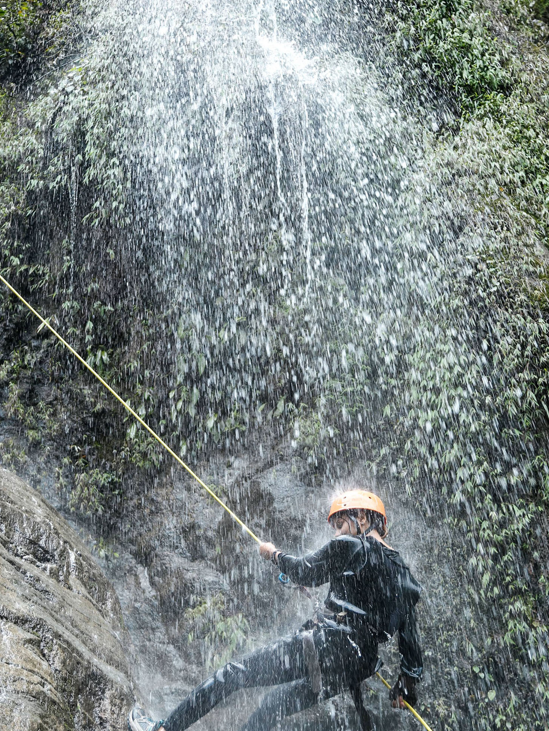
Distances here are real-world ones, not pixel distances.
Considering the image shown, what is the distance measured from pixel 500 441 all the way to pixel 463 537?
0.91 metres

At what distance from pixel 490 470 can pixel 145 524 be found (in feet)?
10.9

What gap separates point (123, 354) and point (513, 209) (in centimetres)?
442

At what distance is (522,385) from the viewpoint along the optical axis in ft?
18.1

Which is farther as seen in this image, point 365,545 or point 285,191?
point 285,191

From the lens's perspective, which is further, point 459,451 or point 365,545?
point 459,451

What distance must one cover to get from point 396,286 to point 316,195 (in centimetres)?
154

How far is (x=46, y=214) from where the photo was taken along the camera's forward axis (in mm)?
7284

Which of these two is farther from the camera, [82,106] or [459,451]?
[82,106]

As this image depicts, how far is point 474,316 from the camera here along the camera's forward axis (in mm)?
5981

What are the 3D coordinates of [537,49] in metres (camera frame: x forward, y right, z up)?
(8.08, 3.39, 4.08)

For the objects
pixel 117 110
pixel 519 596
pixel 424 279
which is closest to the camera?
pixel 519 596

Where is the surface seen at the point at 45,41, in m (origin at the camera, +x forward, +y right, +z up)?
(8.56, -3.17, 4.46)

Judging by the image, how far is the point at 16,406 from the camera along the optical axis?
21.7ft

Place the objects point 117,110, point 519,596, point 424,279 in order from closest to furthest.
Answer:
1. point 519,596
2. point 424,279
3. point 117,110

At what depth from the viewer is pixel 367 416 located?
6.06 metres

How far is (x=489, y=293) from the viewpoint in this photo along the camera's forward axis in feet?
19.7

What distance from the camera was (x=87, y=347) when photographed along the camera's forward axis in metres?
6.77

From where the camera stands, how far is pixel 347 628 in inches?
143

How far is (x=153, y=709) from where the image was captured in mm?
4576

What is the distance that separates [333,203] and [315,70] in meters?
2.14

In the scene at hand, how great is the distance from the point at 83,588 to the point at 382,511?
7.25 ft

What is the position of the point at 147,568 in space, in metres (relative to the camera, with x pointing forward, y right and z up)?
(5.91, -1.23, -1.97)
